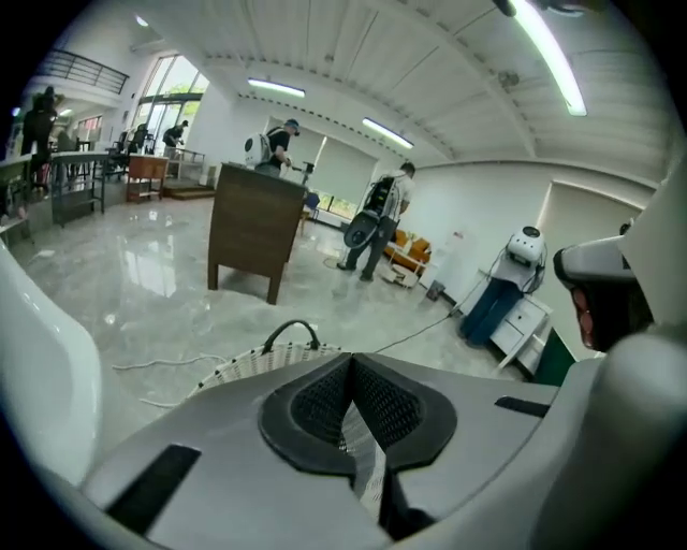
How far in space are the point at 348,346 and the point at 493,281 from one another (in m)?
1.624

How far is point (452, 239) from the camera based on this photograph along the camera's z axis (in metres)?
2.570

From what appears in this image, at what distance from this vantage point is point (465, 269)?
98.75 inches

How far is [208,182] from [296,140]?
2.730m

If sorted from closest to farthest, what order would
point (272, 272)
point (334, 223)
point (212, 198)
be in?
point (272, 272) < point (212, 198) < point (334, 223)

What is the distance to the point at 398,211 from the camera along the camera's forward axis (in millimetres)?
1705

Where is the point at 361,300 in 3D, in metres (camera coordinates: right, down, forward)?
(0.121, 0.245, 1.551)

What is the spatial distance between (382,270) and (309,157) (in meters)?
3.872

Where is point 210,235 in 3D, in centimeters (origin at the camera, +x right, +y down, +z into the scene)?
(-75.8, -21.5, 72.9)

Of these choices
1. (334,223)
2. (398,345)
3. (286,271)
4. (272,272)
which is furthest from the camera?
(334,223)

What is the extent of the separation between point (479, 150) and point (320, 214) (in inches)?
167.55

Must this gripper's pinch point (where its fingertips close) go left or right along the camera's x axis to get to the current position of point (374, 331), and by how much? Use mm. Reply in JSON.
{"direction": "right", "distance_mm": 185}

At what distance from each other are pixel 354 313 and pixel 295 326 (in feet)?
1.733

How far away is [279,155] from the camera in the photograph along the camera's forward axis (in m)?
1.780

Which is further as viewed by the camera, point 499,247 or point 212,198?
point 212,198

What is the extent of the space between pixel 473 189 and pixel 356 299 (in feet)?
10.465

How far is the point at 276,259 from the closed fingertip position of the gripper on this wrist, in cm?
89.4

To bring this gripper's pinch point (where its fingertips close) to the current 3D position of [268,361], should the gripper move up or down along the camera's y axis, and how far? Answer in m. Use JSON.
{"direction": "down", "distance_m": 0.141}

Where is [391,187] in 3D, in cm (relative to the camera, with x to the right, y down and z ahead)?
(44.2, -90.8, 154.6)

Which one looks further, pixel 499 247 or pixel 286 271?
pixel 499 247

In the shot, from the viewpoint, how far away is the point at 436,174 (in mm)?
3513

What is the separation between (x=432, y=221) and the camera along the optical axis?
3.464 metres

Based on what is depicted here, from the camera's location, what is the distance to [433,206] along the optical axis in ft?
11.436

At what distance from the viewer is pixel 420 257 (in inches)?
124.72

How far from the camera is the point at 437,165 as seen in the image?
11.453 ft

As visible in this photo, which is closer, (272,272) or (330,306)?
(272,272)

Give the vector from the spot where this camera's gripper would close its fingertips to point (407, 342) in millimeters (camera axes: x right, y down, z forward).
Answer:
(462, 486, 1099)
